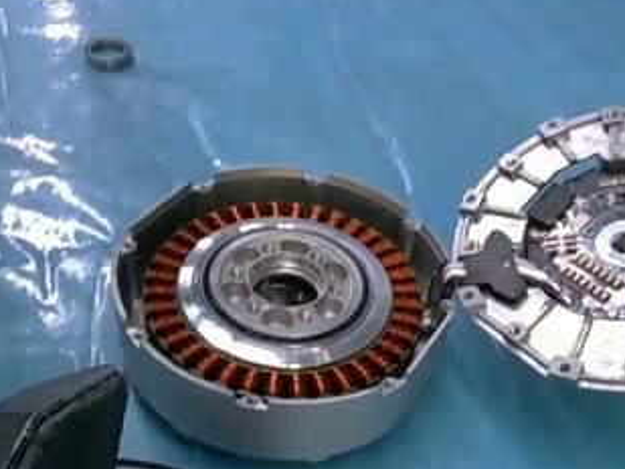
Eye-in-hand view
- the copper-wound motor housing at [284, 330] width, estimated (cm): 8.8
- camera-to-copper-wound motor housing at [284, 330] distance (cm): 20.3
